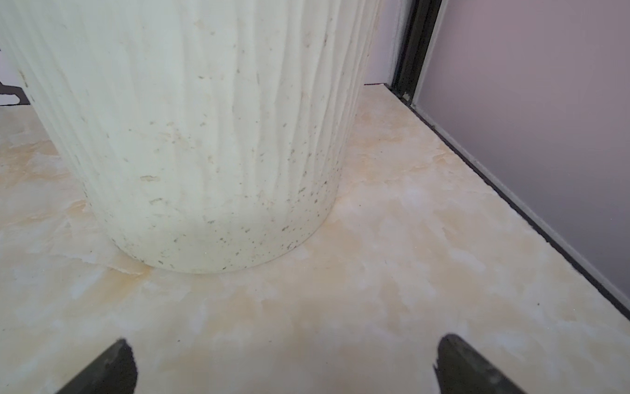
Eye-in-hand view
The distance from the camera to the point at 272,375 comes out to 17.8 centimetres.
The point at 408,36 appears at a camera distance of 48.0 centimetres.
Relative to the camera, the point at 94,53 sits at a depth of 11.0 centimetres.
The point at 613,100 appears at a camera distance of 28.4 centimetres.
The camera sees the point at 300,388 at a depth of 17.6 centimetres.
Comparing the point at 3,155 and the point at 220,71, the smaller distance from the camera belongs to the point at 220,71.
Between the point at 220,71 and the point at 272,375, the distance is 15.2 centimetres.
